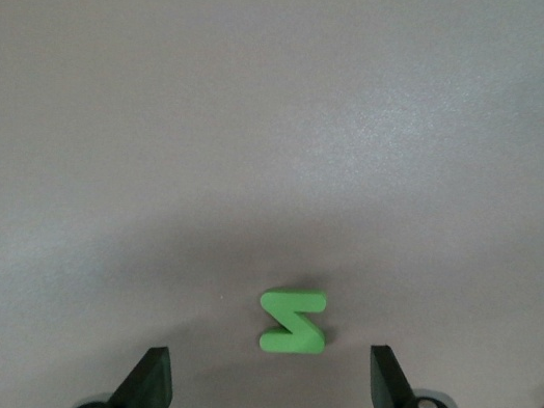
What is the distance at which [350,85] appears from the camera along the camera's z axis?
194mm

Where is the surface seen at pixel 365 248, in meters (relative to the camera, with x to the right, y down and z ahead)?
(0.046, 0.022, 0.195)

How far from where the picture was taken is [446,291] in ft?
0.628

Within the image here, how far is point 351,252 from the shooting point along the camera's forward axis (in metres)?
0.196

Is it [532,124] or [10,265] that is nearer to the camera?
[532,124]

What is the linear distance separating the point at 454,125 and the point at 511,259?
7.1cm

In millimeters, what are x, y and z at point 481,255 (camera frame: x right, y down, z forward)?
(102, 25, 189)

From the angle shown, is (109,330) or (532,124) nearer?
(532,124)

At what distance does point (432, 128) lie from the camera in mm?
191

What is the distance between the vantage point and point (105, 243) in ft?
0.686

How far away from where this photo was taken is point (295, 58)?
19.7 centimetres

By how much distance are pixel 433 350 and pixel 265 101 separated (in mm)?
149

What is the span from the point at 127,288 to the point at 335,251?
4.24 inches

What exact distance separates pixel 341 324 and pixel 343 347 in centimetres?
1.2

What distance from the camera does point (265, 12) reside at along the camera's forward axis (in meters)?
0.198

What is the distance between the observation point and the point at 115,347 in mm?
210

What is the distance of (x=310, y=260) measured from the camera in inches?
7.81

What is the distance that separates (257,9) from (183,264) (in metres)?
0.131

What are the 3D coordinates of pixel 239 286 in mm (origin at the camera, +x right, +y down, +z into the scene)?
(-16, 41, 202)

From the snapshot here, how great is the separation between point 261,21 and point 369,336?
6.49 inches
